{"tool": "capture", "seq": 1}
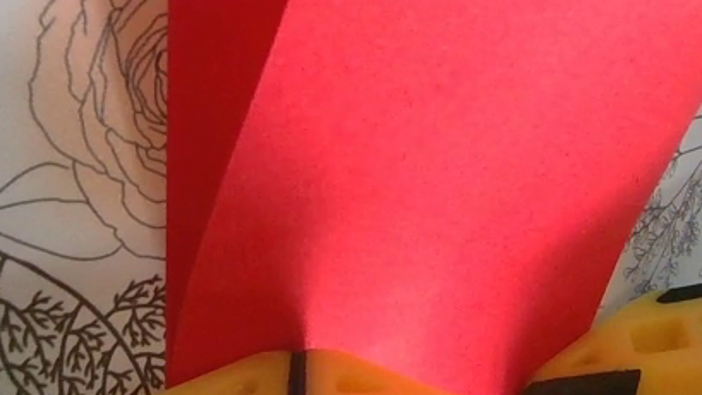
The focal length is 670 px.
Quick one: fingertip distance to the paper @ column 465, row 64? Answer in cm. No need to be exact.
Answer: 5
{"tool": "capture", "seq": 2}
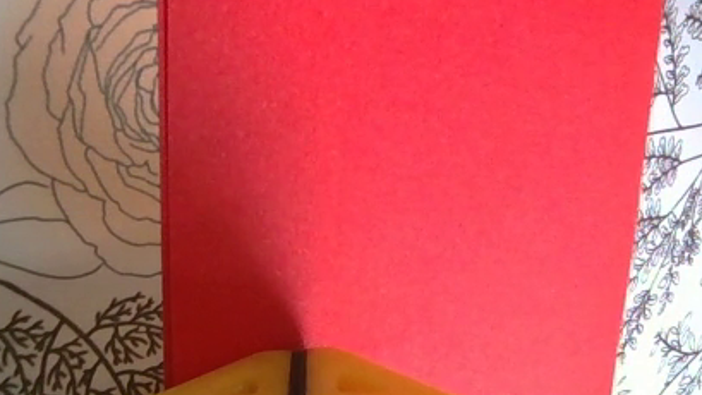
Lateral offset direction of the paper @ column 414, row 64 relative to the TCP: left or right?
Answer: right
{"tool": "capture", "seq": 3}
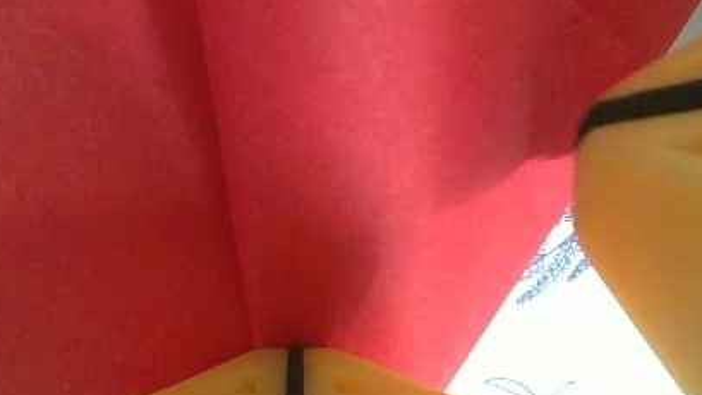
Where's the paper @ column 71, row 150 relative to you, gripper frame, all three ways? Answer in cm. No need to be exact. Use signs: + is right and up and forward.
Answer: [-3, 4, 0]
